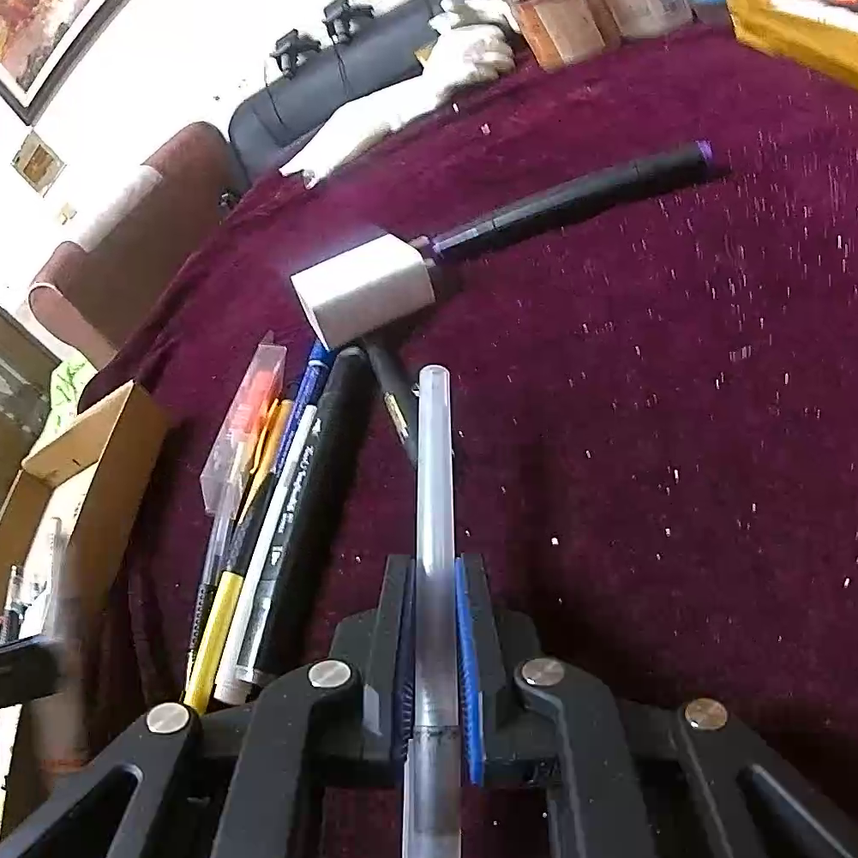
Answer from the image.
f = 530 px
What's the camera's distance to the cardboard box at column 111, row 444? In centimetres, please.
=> Close to 26.1 cm.
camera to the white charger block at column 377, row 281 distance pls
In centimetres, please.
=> It's 22.6 cm away.
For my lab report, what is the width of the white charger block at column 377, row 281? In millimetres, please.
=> Maybe 58 mm.
